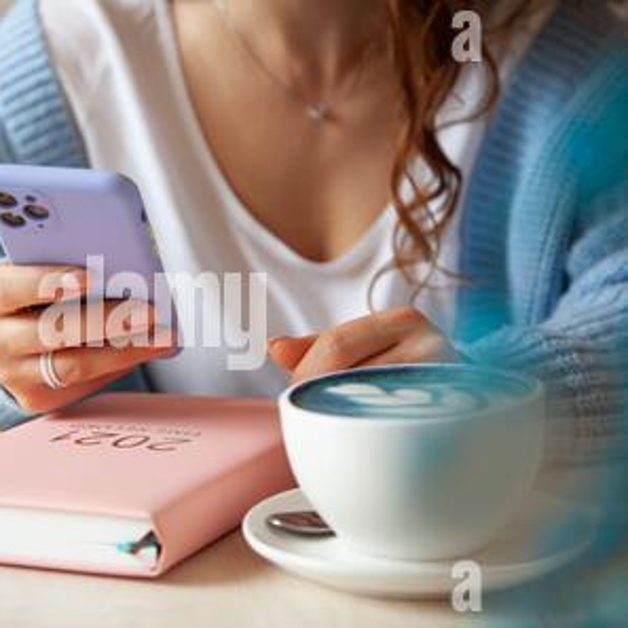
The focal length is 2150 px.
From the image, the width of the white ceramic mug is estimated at 105 millimeters.
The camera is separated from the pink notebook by 992 millimeters.
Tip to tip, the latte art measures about 101 millimeters.
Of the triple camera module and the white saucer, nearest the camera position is the white saucer.
